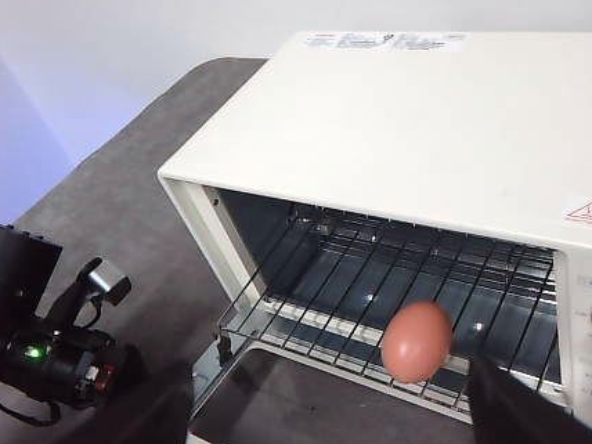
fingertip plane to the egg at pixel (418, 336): 26.1 centimeters
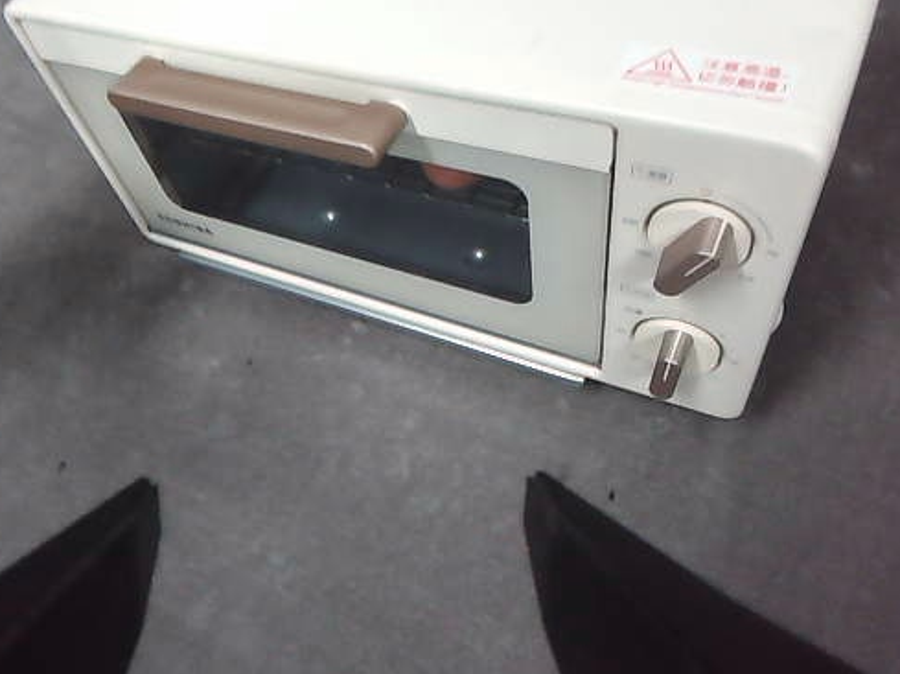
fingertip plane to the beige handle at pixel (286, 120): 22.9 centimeters
